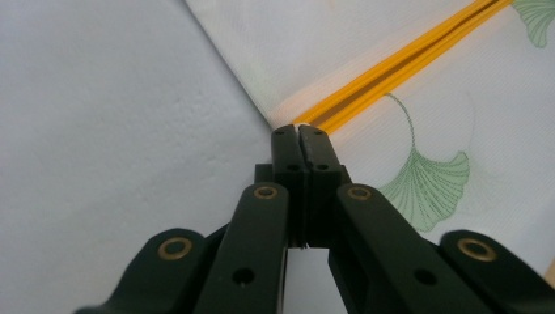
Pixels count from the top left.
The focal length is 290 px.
<question>Find the distance between the spot at pixel (423, 72) and the camera. Answer in a sentence.</question>
<answer>The depth is 14.9 cm.</answer>
<question>please estimate depth for the spot at pixel (316, 49)
Answer in a sentence.</question>
<answer>It's about 13.7 cm away.</answer>
<question>the depth at the spot at pixel (401, 196)? Answer in a sentence.</question>
<answer>The depth is 13.7 cm.</answer>
<question>Find the distance between the spot at pixel (409, 121) and the camera. Tell me briefly.</question>
<answer>Roughly 14.4 cm from the viewpoint.</answer>
<question>Tell me how far it is between the spot at pixel (312, 20) and the spot at pixel (401, 196). Answer in a sentence.</question>
<answer>My estimate is 9.5 cm.</answer>
<question>Has the spot at pixel (409, 59) got more than 20 cm of space between it and the camera? Reply YES or NO.</question>
<answer>NO</answer>
<question>How far do you reckon the spot at pixel (402, 85) is from the spot at pixel (409, 59)? Tell me briefly.</question>
<answer>Looks like 1.5 cm.</answer>
<question>How distant is the spot at pixel (316, 49) from the spot at pixel (409, 121)? Tell me briefly.</question>
<answer>Roughly 5.9 cm in a straight line.</answer>
